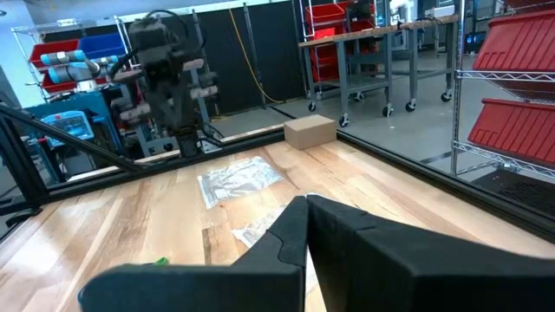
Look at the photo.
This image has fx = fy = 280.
Question: What's farther from the viewpoint: the cardboard box or the white label @ <68, 22>?
Answer: the white label

Question: The cardboard box — how long is it?
Answer: 13 cm

